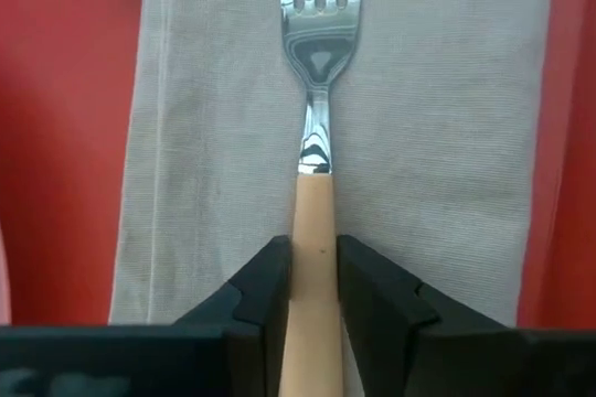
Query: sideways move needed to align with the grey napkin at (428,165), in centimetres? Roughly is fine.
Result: Right 3 cm.
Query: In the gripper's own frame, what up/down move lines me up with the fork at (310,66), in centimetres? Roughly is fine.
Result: Up 6 cm.
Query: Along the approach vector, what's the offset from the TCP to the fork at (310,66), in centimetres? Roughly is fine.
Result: 1 cm.
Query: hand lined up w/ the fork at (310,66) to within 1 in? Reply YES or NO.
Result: NO.
